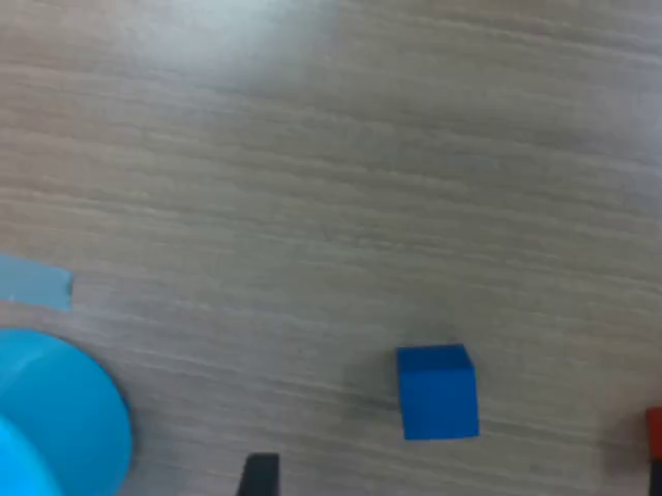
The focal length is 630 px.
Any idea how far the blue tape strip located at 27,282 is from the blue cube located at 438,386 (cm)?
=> 16cm
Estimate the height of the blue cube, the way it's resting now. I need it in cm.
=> 3cm
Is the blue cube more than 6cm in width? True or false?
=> false
